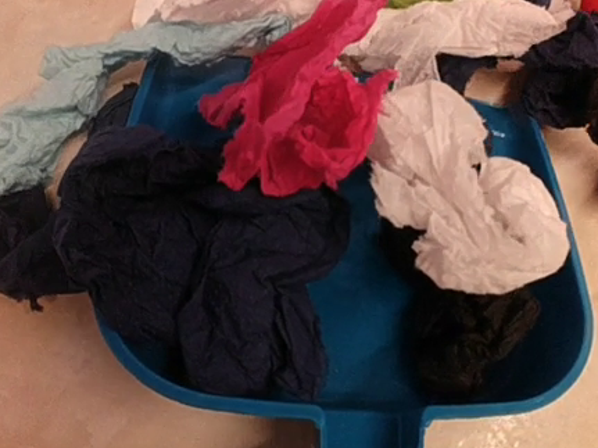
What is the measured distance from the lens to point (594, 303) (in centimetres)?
13.6

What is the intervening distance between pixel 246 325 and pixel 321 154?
0.110 ft

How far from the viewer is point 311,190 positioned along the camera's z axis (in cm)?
9.6

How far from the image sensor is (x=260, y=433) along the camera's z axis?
108 millimetres

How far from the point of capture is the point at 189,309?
0.288ft

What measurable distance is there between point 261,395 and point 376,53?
0.274 feet

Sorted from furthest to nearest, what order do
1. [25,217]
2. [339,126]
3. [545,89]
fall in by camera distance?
[545,89] > [25,217] > [339,126]

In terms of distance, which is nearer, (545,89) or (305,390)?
(305,390)

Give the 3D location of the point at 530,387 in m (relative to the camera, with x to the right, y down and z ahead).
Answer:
(0.052, 0.037, 0.099)

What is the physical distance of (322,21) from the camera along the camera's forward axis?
3.38 inches

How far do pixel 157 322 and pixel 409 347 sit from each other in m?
0.061

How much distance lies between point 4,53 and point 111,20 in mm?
40

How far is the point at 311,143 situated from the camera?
86mm

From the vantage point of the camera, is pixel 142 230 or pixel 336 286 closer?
pixel 142 230

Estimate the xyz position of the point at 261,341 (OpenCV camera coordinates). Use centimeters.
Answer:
(-0.7, 2.2, 9.0)

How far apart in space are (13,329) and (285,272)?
0.242 feet

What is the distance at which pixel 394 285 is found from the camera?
0.122 m

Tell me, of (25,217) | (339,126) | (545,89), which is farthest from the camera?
(545,89)

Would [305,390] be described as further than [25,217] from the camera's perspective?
No

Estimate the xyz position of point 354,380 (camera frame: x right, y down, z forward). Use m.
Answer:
(0.013, 0.037, 0.111)

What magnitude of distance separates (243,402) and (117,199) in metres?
0.046

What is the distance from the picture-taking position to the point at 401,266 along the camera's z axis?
121mm

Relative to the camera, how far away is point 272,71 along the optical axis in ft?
0.289
